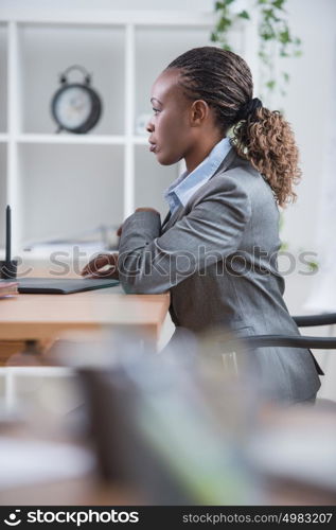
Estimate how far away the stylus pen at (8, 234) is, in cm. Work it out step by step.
Opposite edges: (8, 205), (8, 263)
Actual span across the line of sight ≈ 10.9 cm
Span in the image = 263 - 205 = 58 px
Focal length ≈ 1970 px
Depth = focal length · actual span / span in the image = 1970 · 10.9 / 58 = 370.2 cm
